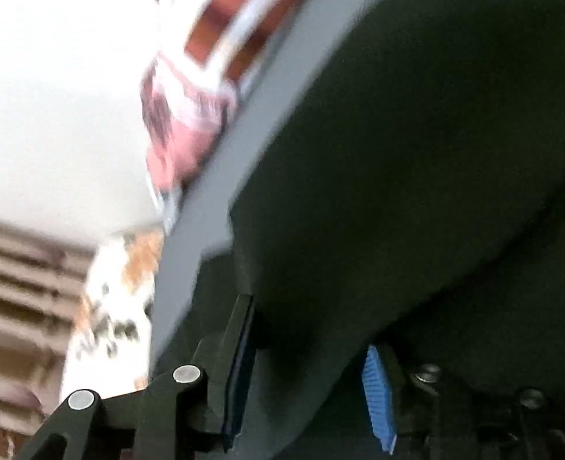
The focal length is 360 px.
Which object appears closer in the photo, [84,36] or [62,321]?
[84,36]

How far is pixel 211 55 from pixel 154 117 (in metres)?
0.210

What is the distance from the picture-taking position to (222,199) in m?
0.515

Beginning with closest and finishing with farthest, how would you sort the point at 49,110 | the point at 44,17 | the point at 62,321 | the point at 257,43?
the point at 257,43, the point at 44,17, the point at 49,110, the point at 62,321

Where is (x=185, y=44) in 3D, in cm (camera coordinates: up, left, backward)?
(25.1, 13.6, -43.3)

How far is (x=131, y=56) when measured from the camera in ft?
2.022

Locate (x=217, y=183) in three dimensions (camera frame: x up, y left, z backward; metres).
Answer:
(0.072, 0.103, -0.554)

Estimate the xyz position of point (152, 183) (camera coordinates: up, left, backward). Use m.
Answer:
(0.099, 0.283, -0.740)

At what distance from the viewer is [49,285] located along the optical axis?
1092 mm

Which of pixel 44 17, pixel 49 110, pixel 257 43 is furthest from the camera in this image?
pixel 49 110

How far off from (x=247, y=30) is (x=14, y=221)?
1194 mm

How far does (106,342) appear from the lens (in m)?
0.835

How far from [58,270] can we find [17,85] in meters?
0.736

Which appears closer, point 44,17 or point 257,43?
point 257,43

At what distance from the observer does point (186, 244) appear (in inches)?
25.40

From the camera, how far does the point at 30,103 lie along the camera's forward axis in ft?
2.204

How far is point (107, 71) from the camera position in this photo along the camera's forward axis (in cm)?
63.9

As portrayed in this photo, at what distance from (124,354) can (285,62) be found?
76.5cm

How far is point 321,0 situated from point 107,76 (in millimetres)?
525

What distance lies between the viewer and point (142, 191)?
978 millimetres

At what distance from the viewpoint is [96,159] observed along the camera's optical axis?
0.854m

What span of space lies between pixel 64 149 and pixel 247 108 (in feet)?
2.061

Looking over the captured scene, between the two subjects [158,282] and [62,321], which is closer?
[158,282]
